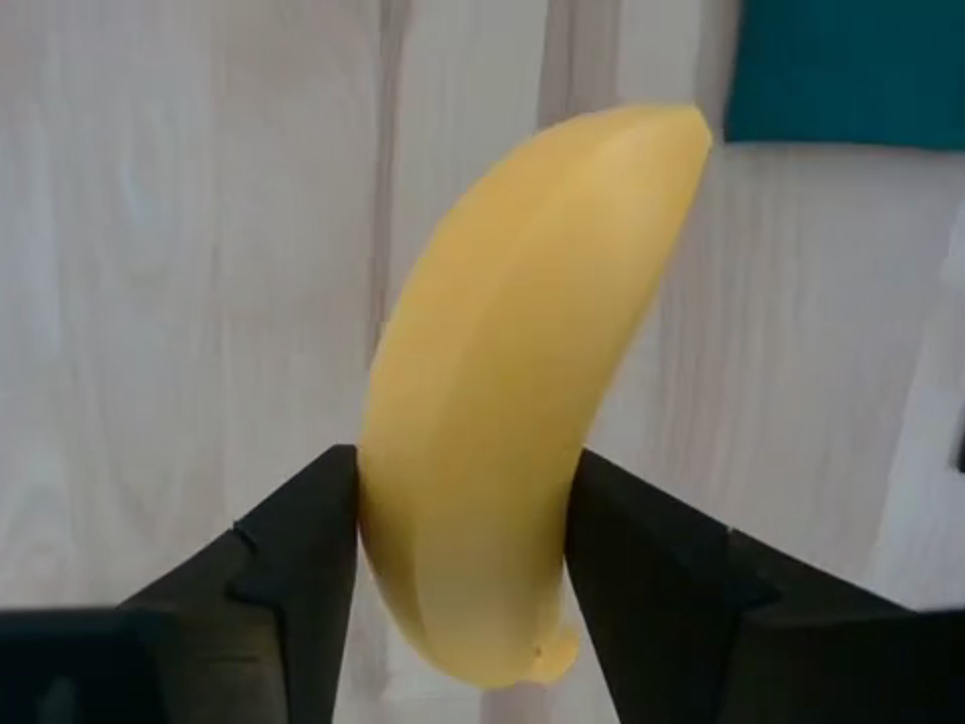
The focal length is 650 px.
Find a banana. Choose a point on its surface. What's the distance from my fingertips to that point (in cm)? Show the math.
Where the fingertips would meet: at (467, 481), depth ≈ 11.0 cm
Banana: at (529, 290), depth ≈ 8.6 cm
Ahead = object depth − fingertip depth = 8.6 − 11.0 = -2.4 cm
Right of the fingertips ≈ 0.6 cm
Down from the fingertips ≈ -2.9 cm
Straight-line distance = √(ahead² + right² + down²) = √((-2.4)² + 0.6² + (-2.9)²) = 3.8 cm
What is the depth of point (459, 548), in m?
0.10
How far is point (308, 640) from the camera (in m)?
0.07
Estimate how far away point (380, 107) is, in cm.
19.1
